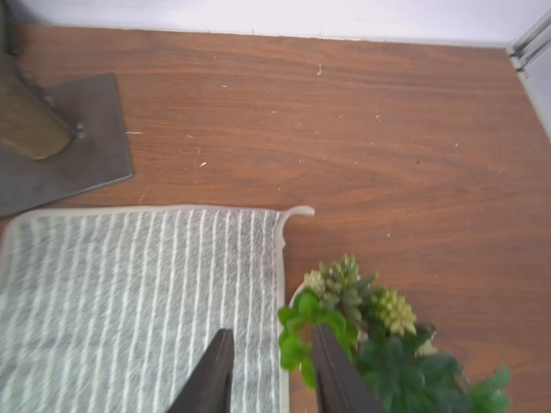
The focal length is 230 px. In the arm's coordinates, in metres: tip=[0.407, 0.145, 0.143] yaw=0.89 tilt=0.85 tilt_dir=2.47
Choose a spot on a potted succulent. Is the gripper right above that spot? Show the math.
Potted succulent: at (414, 377)
Where the gripper would land: (264, 322)
Error right in the picture ≈ 0.089 m
Error up in the picture ≈ -0.024 m
Picture right, in the arm's axes = (cos(yaw), sin(yaw)) = (cos(0.89), sin(0.89)) = (0.629, 0.777)
Picture up, in the arm's axes = (-sin(yaw), cos(yaw)) = (-0.777, 0.629)
Move = error right × picture right + error up × picture up = 0.089 × (0.629, 0.777) + (-0.024) × (-0.777, 0.629) = (0.075, 0.054) m
New position = tip + move = (0.407, 0.145) + (0.075, 0.054) = (0.482, 0.199) m
Distance to move = √(0.075² + 0.054²) = 0.092 m
Lined up (within 0.02 m)? 0.092 ≥ 0.02, so no
